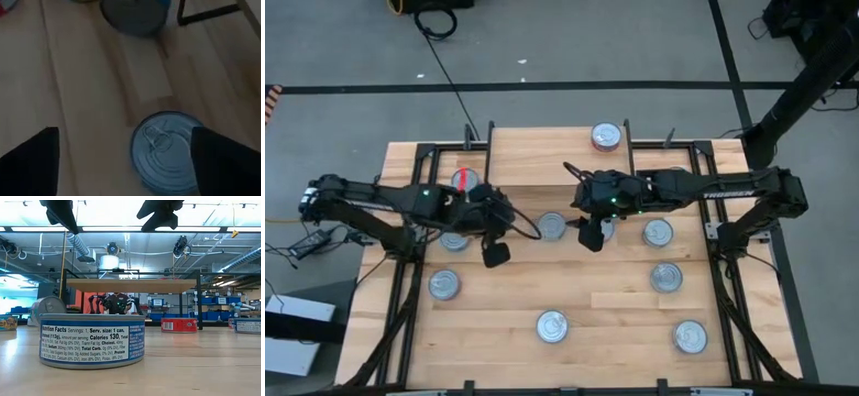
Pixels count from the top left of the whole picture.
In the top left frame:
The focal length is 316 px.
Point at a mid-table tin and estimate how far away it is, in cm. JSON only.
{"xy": [166, 151], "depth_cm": 32.1}
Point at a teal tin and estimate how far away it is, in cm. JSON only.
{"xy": [135, 1], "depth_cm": 38.2}
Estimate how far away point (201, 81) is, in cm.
38.7
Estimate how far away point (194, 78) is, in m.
0.390
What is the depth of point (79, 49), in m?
0.426
